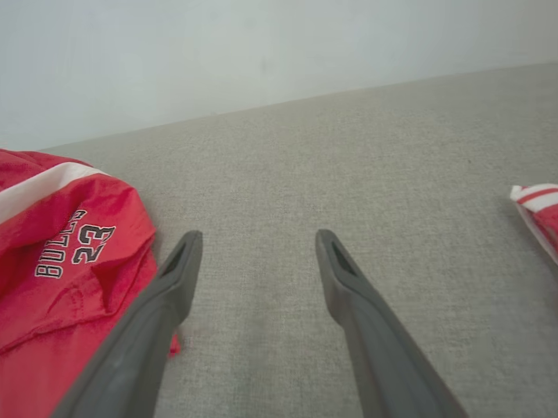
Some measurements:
Prompt: Distance from the garment at pixel [13, 256] to the spot at pixel [286, 393] in centimetres?
Response: 21.7 cm

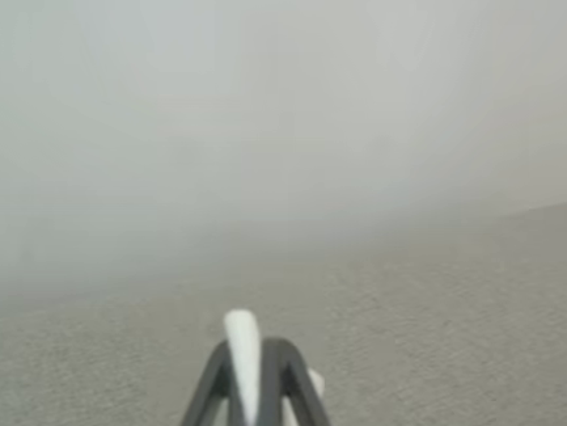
Prompt: Distance from the spot at pixel [169, 261] to the pale wall at pixel [56, 41] in centimetres?
Response: 19.5 cm

